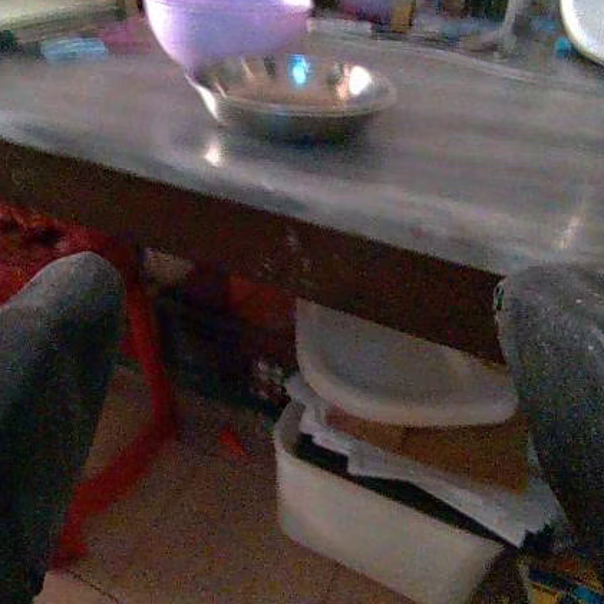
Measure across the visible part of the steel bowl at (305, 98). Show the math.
Actual size ~ 12.6 cm
Edge pixels: (203, 98), (395, 98)
Size in pixels = 395 - 203 = 192 px
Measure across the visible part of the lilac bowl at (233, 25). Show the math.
Actual size ~ 12.8 cm
Edge pixels: (149, 25), (306, 25)
Size in pixels = 306 - 149 = 157 px
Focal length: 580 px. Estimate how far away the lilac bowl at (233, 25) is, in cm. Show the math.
Distance from the camera = focal length * actual size / size in pixels = 580 * 12.8 / 157 = 47.3 cm
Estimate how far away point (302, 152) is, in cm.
37.3
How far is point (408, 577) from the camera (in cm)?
78.8
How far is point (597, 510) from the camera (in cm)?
7.2
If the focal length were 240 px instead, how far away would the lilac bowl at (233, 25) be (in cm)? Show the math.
Distance from the camera = focal length * actual size / size in pixels = 240 * 12.8 / 157 = 19.6 cm
